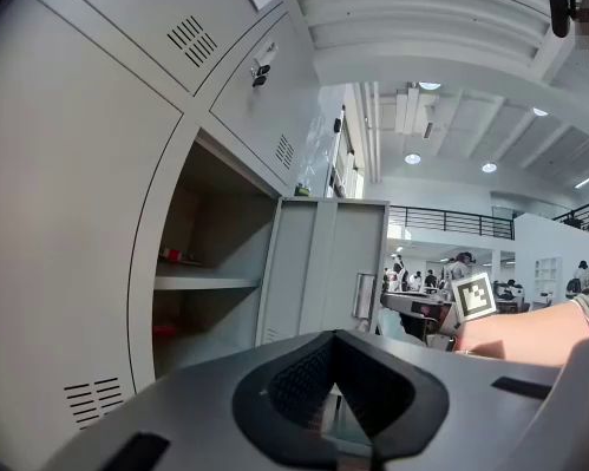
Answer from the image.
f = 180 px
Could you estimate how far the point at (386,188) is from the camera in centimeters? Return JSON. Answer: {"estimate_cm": 609.6}
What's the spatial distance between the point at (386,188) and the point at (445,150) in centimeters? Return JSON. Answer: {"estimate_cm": 253.6}
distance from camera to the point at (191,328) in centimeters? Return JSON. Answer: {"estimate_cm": 52.5}
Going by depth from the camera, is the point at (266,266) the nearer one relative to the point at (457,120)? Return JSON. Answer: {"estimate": true}
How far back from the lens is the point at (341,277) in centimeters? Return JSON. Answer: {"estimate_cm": 40.0}
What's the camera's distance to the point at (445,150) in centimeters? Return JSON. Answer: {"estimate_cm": 438.7}
